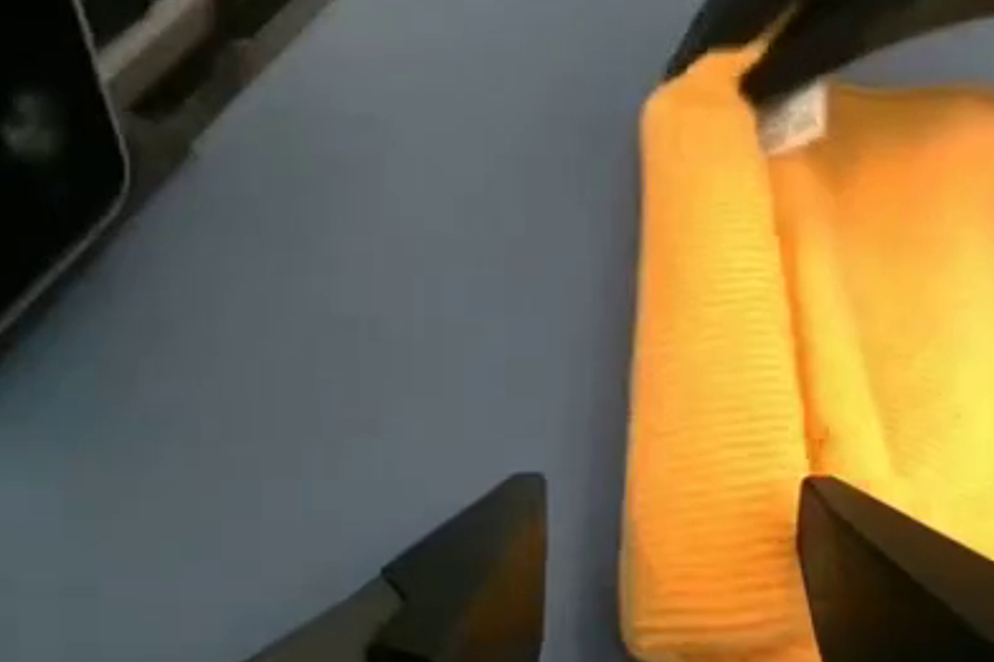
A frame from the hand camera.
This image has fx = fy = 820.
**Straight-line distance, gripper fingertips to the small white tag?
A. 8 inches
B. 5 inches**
B

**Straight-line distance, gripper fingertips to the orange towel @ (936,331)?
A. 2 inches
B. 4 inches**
B

